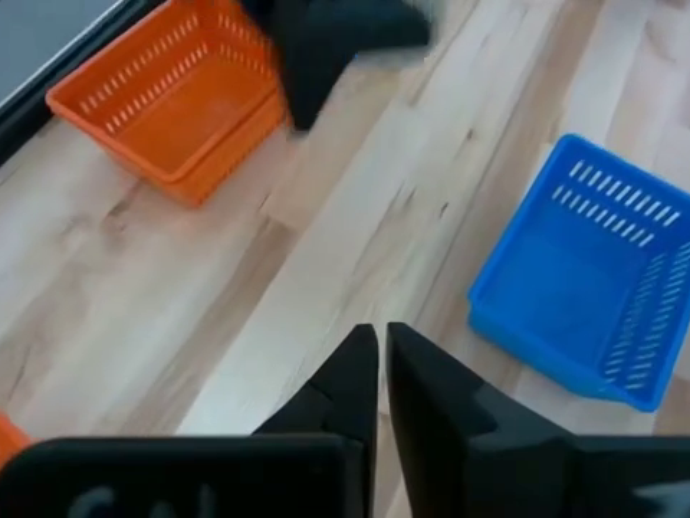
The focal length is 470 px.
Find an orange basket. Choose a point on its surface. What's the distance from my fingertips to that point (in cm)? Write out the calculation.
Where the fingertips would meet: pixel (379, 345), depth ≈ 11.0 cm
Orange basket: pixel (174, 100), depth ≈ 37.0 cm
Ahead = object depth - fingertip depth = 37.0 - 11.0 = 26.0 cm
Right of the fingertips ≈ -13.9 cm
Down from the fingertips ≈ -15.0 cm
Straight-line distance = √(ahead² + right² + down²) = √(26.0² + (-13.9)² + (-15.0)²) = 33.1 cm
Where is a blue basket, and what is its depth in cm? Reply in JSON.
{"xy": [588, 285], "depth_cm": 33.3}
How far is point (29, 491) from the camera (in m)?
0.04
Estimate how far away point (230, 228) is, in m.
0.34
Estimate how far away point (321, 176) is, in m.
0.36
